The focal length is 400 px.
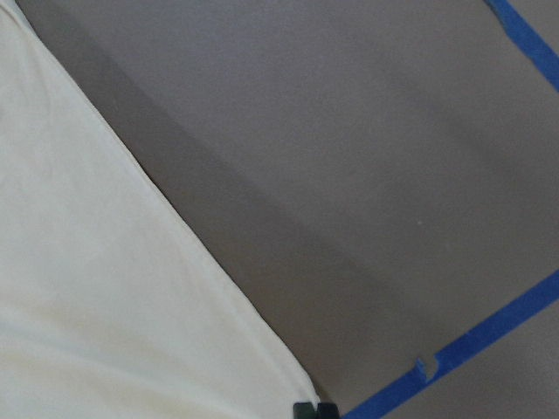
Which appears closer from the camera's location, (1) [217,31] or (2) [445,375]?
(2) [445,375]

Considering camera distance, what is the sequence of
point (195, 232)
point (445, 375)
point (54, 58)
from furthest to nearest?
point (54, 58), point (195, 232), point (445, 375)

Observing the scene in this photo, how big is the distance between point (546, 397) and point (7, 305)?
26.9 cm

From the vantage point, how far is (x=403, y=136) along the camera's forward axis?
0.192m

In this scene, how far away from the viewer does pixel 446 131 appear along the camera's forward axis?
0.188m

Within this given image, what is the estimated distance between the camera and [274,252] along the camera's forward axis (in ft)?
0.660

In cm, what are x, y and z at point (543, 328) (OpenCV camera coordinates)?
(11.5, 5.3, 17.7)

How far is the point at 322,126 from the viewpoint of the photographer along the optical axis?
0.654ft

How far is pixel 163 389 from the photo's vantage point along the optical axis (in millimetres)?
192

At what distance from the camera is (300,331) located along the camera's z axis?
0.197 meters

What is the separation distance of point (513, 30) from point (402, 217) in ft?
0.325

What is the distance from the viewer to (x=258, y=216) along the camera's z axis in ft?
0.668

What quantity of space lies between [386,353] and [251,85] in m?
0.147

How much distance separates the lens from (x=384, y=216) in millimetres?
192

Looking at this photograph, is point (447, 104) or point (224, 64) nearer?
point (447, 104)

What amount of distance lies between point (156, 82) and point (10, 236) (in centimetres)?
12.0

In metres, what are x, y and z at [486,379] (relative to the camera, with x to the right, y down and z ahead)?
(0.092, 0.077, 0.180)

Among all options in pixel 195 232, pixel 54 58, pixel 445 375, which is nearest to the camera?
pixel 445 375

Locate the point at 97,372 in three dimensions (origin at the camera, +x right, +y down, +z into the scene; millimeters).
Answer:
(-92, 82, 202)

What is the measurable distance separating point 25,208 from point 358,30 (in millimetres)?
203

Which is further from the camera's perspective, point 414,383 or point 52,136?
point 52,136

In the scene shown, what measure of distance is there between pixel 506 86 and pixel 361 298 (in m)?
0.118

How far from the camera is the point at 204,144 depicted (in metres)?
0.211
